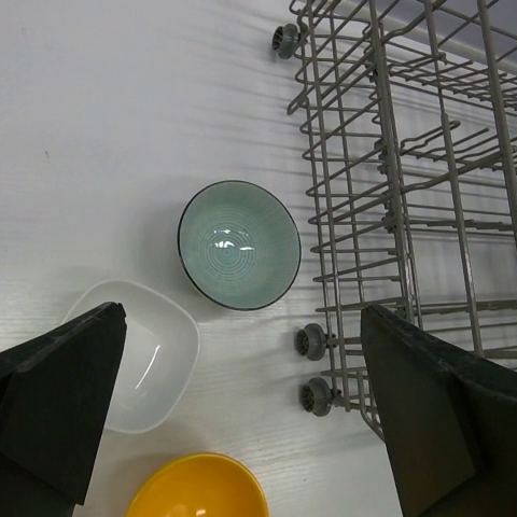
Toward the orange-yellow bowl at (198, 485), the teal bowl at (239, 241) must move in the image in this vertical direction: down.
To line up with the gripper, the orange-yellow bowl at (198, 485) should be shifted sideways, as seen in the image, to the right.
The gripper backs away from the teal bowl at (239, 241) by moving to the right.
